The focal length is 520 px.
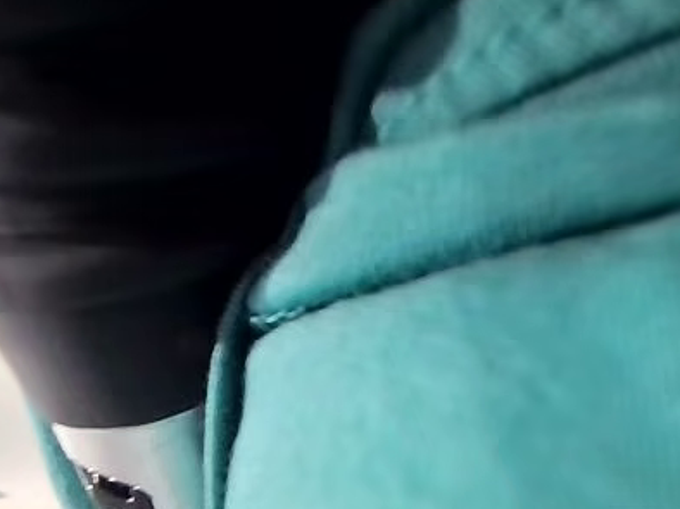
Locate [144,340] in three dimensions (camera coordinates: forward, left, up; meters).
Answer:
(0.070, 0.026, -0.012)

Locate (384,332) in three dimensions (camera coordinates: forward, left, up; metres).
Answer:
(0.050, -0.004, -0.008)

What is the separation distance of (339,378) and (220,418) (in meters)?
0.023

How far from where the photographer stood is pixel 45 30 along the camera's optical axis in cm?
5.7

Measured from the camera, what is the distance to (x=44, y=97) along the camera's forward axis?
6.0cm

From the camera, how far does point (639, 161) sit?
4.6cm

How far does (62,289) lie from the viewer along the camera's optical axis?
65 millimetres

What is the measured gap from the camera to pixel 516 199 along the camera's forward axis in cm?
5.0

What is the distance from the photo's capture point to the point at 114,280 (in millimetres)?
66

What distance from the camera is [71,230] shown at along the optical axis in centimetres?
6.5

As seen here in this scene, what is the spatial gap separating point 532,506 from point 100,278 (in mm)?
54

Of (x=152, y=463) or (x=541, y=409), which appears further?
(x=152, y=463)

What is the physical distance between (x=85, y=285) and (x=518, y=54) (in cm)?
5.6

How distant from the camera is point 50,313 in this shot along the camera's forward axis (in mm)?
67

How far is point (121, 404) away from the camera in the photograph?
7.3 centimetres

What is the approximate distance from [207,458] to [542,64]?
0.197 feet

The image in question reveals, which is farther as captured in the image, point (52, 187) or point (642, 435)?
point (52, 187)

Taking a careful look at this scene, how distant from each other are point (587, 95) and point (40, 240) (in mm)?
62

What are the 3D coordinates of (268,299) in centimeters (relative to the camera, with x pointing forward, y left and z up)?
(6.2, 0.8, -0.5)
